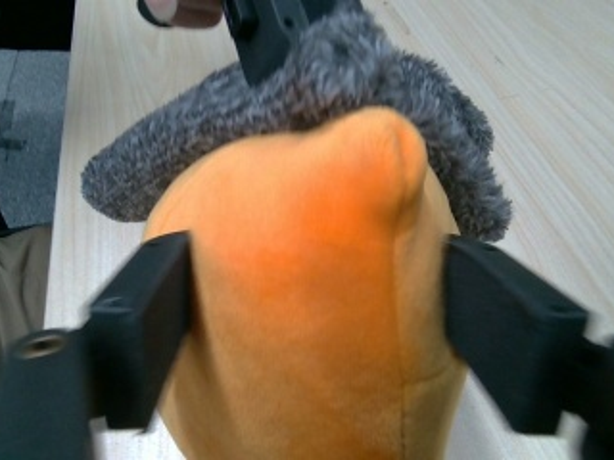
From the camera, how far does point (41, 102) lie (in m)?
1.26

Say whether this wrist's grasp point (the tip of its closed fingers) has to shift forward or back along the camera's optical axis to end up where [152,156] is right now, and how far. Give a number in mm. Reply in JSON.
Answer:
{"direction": "forward", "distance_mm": 19}

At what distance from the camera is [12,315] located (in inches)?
11.34

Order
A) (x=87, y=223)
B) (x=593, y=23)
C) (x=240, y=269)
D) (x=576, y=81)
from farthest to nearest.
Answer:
(x=593, y=23) > (x=576, y=81) > (x=87, y=223) > (x=240, y=269)

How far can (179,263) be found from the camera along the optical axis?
83mm

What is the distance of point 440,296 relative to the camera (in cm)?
9.2

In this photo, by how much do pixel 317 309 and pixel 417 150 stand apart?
36 millimetres

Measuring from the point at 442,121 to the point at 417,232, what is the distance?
5.3 centimetres

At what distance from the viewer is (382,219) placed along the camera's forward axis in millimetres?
80

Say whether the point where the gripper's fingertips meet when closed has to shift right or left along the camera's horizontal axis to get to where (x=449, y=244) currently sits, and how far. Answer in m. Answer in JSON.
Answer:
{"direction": "right", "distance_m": 0.031}

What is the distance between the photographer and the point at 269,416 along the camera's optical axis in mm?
86

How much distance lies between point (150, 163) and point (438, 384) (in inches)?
4.14

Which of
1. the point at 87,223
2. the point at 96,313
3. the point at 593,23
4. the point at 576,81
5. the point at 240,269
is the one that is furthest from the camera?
the point at 593,23

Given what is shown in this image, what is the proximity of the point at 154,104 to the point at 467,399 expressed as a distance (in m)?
0.28

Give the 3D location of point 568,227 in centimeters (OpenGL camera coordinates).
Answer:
(15.4, 0.2, -25.7)

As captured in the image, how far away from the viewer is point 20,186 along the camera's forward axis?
42.20 inches

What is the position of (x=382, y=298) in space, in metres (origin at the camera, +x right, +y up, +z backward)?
(0.015, -0.013, -0.083)

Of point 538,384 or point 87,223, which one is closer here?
point 538,384

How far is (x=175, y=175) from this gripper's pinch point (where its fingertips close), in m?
0.05

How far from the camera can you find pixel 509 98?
324 millimetres

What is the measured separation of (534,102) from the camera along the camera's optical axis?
1.059 ft

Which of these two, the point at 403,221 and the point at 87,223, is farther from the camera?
the point at 87,223

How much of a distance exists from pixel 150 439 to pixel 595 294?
23.6 cm

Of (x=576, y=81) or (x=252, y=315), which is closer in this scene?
(x=252, y=315)

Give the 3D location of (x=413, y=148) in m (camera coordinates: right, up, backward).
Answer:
(0.020, 0.015, -0.080)

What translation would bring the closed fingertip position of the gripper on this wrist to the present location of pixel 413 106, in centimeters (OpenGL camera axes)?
(3.0, 4.1, -0.6)

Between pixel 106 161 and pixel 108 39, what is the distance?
270 millimetres
